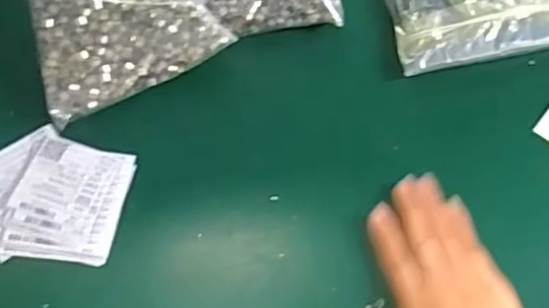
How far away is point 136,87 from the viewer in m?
0.488

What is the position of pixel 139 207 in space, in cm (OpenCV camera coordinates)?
(-9.9, 4.1, 46.5)

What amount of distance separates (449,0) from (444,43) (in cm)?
3.8

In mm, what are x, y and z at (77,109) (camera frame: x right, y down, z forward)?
(-148, -33, 481)

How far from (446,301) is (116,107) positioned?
298mm

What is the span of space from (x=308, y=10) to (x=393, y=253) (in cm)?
20.9

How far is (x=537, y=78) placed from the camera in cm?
47.9

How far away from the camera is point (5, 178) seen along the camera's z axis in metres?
0.481

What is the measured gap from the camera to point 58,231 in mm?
456

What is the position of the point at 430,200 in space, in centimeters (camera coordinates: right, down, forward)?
(11.6, 3.5, 43.5)

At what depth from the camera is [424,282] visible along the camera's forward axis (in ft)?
1.328

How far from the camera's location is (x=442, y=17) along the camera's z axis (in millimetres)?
485

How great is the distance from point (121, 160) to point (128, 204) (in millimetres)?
36

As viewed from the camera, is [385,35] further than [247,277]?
Yes

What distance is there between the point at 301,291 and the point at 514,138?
210mm

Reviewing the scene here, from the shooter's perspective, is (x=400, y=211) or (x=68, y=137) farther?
(x=68, y=137)

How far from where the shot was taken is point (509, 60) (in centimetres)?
49.0

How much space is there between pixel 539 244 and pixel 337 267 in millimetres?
155

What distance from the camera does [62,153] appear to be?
48.4cm

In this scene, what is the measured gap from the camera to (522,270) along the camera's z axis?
1.416 feet
